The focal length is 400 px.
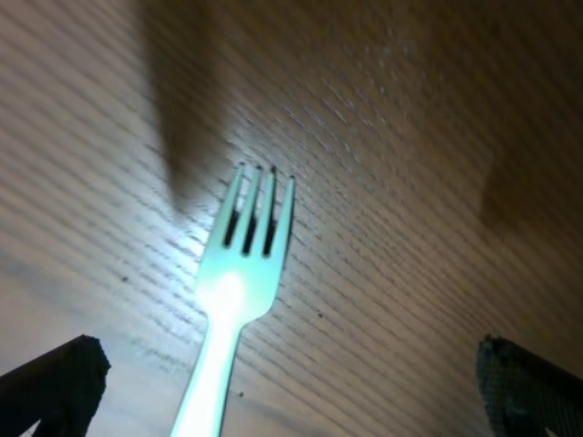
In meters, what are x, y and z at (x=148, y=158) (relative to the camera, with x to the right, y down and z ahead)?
(-0.043, -0.018, 0.117)

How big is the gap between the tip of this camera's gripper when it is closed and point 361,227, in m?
0.050

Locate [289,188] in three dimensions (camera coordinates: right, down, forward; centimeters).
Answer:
(-0.1, -0.9, 12.0)

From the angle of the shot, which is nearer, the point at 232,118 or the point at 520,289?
the point at 232,118

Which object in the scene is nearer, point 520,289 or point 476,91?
point 476,91

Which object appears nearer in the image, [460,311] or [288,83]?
[288,83]

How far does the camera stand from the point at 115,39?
0.337 feet

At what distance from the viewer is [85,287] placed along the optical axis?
140 mm

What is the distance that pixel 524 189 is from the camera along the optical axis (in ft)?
0.392

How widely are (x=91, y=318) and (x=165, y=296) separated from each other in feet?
0.105

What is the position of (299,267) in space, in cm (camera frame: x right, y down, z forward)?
(0.3, 1.7, 13.4)

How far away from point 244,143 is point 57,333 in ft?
0.353

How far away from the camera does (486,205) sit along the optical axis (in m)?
0.122

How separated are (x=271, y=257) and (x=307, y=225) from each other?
0.052 feet

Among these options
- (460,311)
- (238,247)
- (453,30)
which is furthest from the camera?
(460,311)

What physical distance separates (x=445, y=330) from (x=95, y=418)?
15.5 centimetres

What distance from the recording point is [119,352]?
6.09 inches

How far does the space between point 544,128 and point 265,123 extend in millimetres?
79

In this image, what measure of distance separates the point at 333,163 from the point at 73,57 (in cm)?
7.7

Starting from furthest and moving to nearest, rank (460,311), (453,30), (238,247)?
(460,311) → (238,247) → (453,30)

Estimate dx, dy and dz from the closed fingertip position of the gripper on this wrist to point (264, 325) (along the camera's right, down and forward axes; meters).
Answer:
(-0.008, 0.006, 0.051)

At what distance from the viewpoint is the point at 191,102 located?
0.110 m

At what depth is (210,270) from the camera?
124 millimetres

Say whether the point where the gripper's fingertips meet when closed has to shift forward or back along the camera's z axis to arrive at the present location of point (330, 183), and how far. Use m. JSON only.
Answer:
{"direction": "forward", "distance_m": 0.025}

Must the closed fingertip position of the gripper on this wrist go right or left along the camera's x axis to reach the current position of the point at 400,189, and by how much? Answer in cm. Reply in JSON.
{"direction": "right", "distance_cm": 3.5}

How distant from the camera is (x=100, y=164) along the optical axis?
0.389ft

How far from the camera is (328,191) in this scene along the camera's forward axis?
0.121 m
